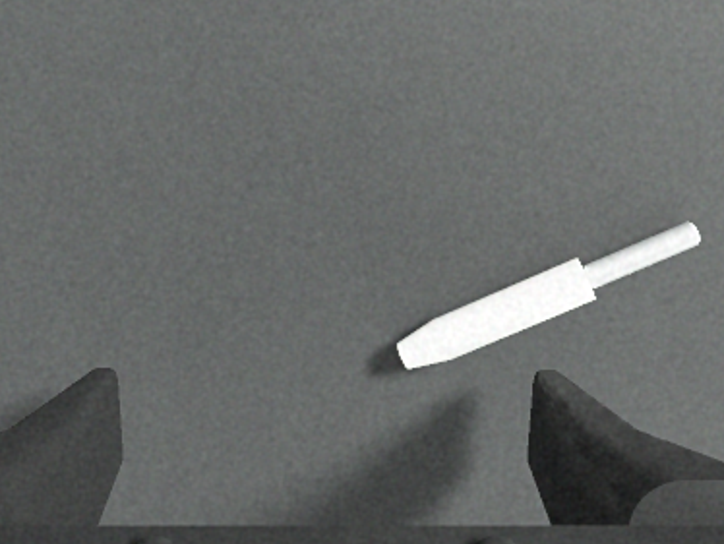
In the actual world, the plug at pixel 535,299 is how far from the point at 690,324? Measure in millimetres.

29 mm

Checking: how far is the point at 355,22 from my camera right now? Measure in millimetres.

139 mm

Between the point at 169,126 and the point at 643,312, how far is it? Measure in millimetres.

82 mm

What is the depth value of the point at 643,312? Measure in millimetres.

155 mm

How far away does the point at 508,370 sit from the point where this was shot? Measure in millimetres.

160 mm

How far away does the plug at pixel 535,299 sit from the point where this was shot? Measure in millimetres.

147 mm

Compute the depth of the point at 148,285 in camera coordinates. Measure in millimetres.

155 mm

